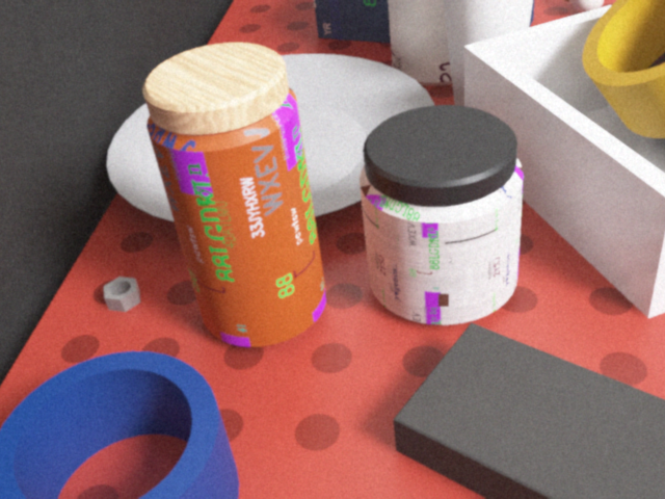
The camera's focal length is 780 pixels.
Give me the depth of the jar at x=442, y=213. [cm]
About 37 cm.

what depth is the nut at x=122, y=294 at
[cm]
Depth: 46 cm.

whats closer to the camera the spot at pixel x=317, y=252 or the spot at pixel x=461, y=51
The spot at pixel x=317, y=252 sits closer.

How far back from the lens is the box at x=549, y=427, in cm?
The depth is 34 cm.

For this image, is the camera closer to the spot at pixel x=326, y=97 or not, when compared with the spot at pixel x=553, y=77? Return a boolean.
false

From the camera's point of view, is the spot at pixel x=493, y=309 or the spot at pixel x=475, y=17 farther away?
The spot at pixel x=475, y=17 is the more distant one.

Is the camera more than 20 cm away from the spot at pixel x=391, y=140? Return a boolean.
true

